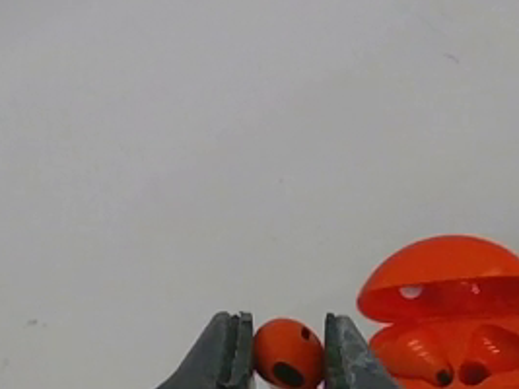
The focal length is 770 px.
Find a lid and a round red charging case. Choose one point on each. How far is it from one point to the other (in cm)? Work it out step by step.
Lid: at (442, 277), depth ≈ 19.0 cm
Round red charging case: at (465, 349), depth ≈ 19.3 cm
Offset in the image plane ≈ 2.0 cm
Depth offset = 19.3 - 19.0 = 0.3 cm
Distance = sqrt(offset in the image plane^2 + depth offset^2) = sqrt(2.0^2 + 0.3^2) = 2.0 cm
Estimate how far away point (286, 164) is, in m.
0.487
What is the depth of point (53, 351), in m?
0.435
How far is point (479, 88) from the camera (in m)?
0.502
